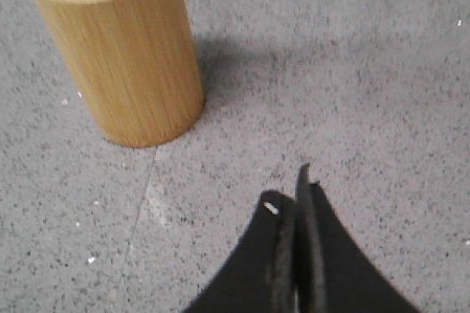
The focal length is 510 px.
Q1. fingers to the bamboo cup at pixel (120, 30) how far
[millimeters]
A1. 198

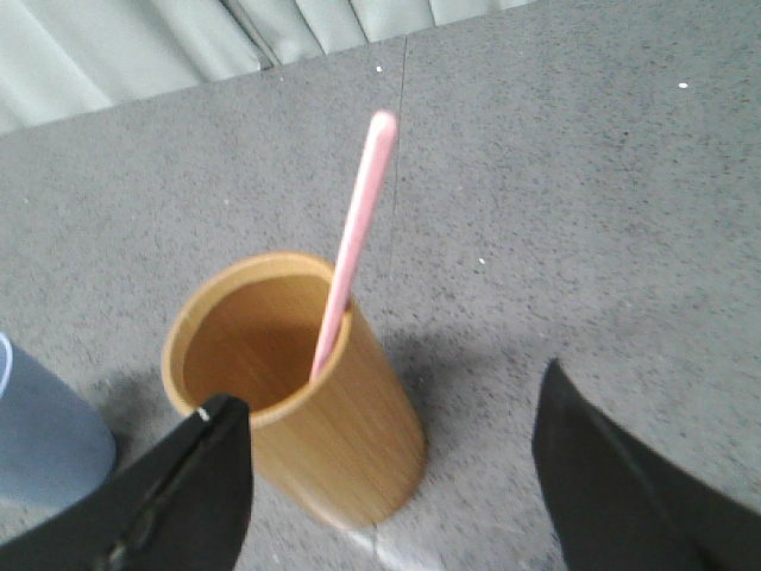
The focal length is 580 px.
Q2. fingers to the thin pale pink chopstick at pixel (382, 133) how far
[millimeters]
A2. 84

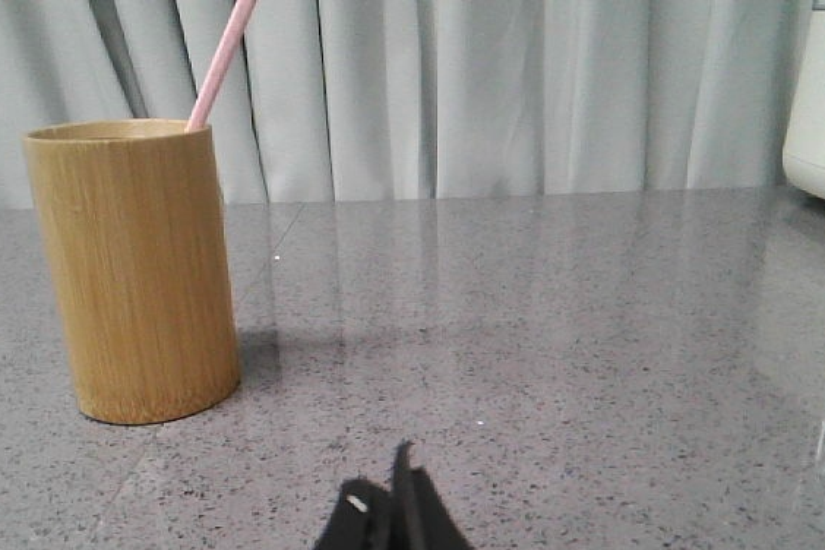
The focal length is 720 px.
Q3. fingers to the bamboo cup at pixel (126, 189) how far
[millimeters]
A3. 229

